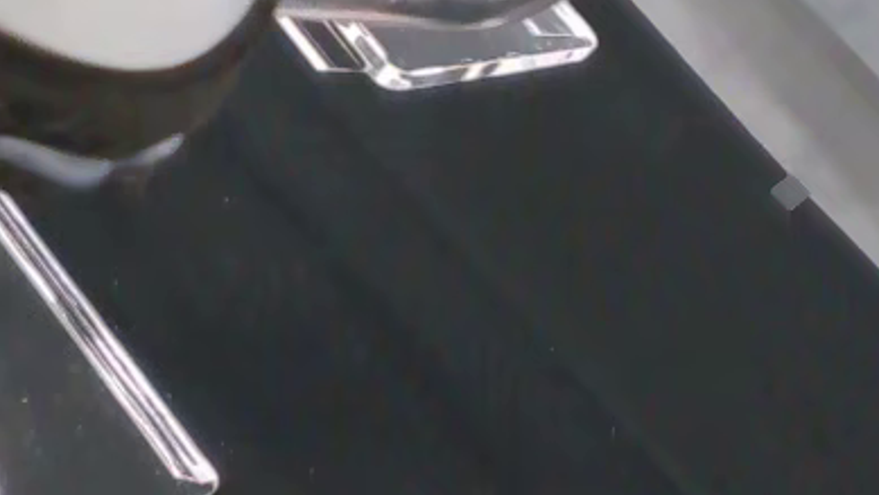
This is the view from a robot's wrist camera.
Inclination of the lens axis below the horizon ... 33 degrees
